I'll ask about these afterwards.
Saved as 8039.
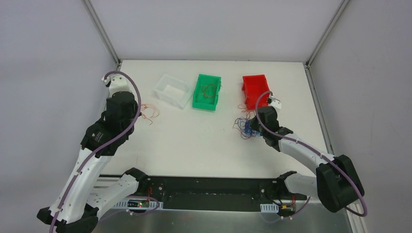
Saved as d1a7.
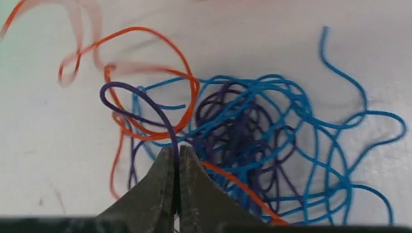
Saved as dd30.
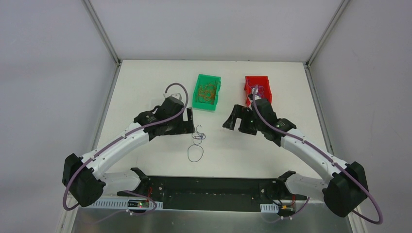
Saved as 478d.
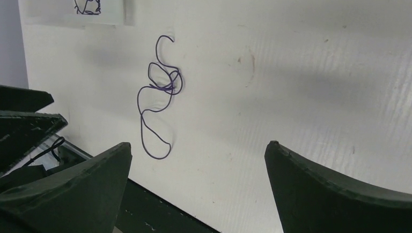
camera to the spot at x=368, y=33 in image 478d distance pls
Roughly 0.192m from the viewpoint.
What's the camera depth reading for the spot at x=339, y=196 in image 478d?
The camera is 0.072m from the spot at x=339, y=196 in image 478d.
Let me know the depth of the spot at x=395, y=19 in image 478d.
Maybe 0.182m.
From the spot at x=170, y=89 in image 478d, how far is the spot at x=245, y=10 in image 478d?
Looks like 0.141m.
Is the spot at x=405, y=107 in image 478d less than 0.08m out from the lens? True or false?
false
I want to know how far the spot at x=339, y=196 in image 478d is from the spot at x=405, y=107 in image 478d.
Best guess: 0.169m.
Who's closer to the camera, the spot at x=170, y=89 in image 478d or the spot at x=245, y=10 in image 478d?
The spot at x=245, y=10 in image 478d, by the look of it.
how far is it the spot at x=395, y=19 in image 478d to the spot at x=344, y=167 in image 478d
About 0.129m apart.
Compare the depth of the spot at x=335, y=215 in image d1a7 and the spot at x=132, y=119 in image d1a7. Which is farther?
That's the spot at x=132, y=119 in image d1a7.
